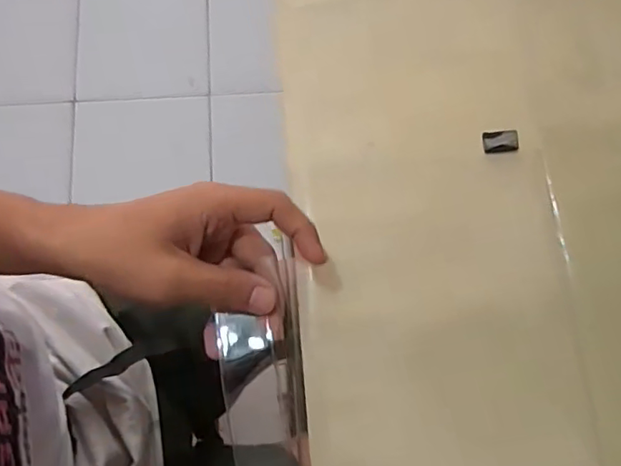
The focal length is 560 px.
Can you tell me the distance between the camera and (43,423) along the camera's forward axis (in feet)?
1.148

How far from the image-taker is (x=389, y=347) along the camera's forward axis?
0.349m

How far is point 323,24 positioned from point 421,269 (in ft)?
0.613

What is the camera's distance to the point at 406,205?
362 mm

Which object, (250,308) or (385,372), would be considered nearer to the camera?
(250,308)

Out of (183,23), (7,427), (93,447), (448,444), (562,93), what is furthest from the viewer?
(183,23)

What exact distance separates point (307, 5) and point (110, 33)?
1328mm

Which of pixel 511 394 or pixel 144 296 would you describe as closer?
pixel 144 296

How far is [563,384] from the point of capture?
1.114 ft

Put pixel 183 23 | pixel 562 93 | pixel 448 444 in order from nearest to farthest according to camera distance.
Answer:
pixel 448 444, pixel 562 93, pixel 183 23

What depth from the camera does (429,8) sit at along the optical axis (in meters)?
0.396

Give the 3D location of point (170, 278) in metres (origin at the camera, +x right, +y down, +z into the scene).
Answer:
(-0.074, 0.024, 0.296)

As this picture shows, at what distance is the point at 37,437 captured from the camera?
333mm

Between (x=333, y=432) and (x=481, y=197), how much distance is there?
17.4cm

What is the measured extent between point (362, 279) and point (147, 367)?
12.19 inches

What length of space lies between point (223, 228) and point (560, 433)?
0.770 feet

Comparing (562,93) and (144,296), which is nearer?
(144,296)

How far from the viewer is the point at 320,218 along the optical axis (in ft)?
1.195

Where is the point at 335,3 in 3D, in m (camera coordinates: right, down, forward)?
(0.018, -0.164, 0.398)

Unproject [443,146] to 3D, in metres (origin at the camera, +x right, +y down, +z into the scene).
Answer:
(0.088, -0.057, 0.369)

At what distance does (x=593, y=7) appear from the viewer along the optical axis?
1.324 ft

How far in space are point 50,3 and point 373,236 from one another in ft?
4.930

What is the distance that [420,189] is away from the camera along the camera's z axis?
36.3 centimetres
